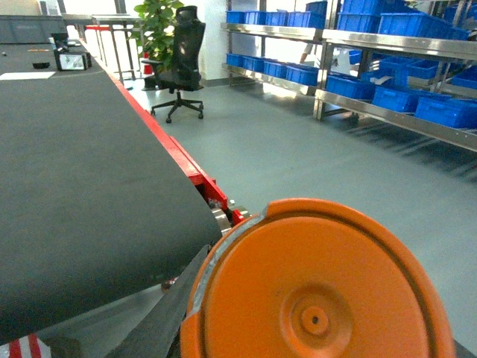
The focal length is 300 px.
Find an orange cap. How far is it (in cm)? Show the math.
Location: (320, 286)
Opposite edges: (197, 278), (428, 278)
Size in pixels = 428 - 197 = 231 px
Physical size ≈ 5.3 cm
Depth = focal length · physical size / size in pixels = 300 · 5.3 / 231 = 6.9 cm
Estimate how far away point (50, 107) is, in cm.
98.7
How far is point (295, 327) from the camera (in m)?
0.07
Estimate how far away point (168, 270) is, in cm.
44.9
